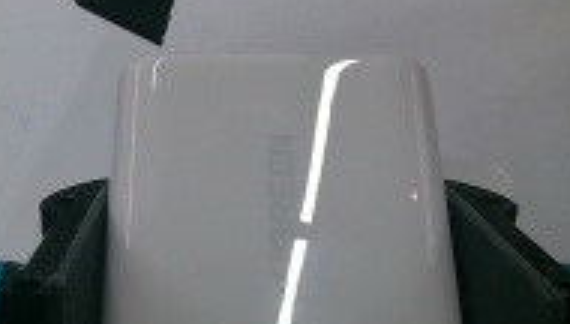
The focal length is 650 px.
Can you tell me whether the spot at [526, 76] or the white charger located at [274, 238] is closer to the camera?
the white charger located at [274, 238]
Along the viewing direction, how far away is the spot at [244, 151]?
85 mm
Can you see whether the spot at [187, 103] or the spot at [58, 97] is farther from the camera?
the spot at [58, 97]
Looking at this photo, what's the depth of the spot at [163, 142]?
85 mm
